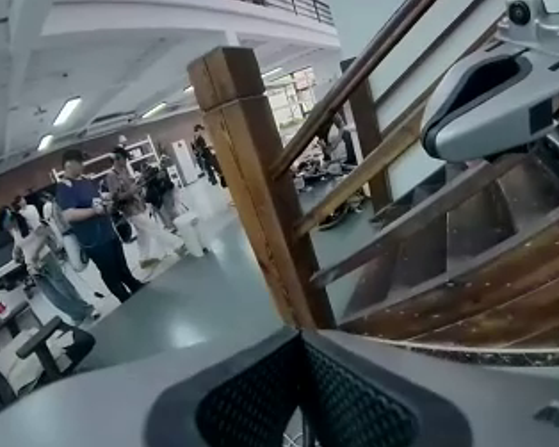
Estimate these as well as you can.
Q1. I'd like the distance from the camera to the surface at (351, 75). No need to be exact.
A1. 539 millimeters

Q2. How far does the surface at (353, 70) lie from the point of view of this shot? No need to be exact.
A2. 531 millimeters

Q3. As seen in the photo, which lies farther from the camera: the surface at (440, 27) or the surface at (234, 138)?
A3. the surface at (440, 27)

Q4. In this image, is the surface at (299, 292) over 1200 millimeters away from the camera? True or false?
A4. false

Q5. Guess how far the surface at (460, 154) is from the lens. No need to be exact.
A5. 137 millimeters

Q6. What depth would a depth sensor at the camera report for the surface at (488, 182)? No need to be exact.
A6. 490 millimeters

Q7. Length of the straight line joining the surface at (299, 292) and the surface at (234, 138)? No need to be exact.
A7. 567 millimeters

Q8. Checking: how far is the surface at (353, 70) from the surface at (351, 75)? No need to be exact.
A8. 13 millimeters

